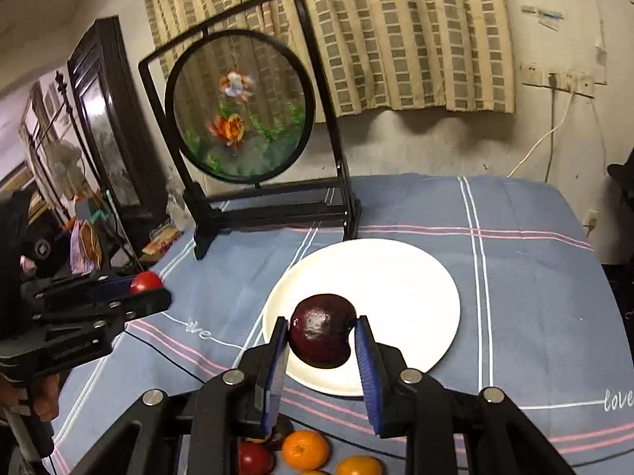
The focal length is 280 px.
**Question:** Quick check: width of the dark plum, in inches?
**Answer:** 1.0 inches

**Question:** The dark plum at (323, 331) and the blue tablecloth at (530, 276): distance?
A: 14.3 inches B: 31.4 inches
**Answer:** A

**Question:** What's the depth to the dark plum?
A: 2.3 inches B: 4.3 inches C: 14.6 inches D: 7.9 inches
**Answer:** B

